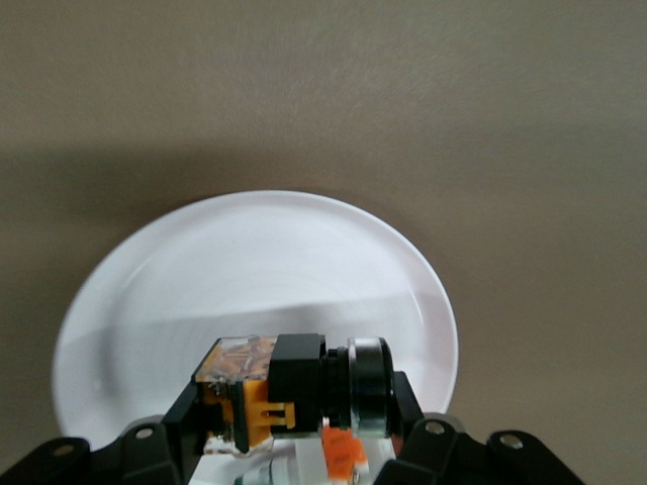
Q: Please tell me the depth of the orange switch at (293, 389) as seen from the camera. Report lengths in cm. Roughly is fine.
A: Approx. 12 centimetres
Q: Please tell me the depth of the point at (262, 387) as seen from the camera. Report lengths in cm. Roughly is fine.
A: Approx. 12 centimetres
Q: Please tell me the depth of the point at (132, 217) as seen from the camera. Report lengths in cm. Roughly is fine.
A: Approx. 17 centimetres
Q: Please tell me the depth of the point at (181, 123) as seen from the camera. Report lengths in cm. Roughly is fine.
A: Approx. 16 centimetres
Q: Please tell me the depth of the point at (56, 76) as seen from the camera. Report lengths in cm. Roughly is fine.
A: Approx. 15 centimetres
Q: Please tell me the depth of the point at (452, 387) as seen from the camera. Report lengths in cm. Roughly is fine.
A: Approx. 20 centimetres
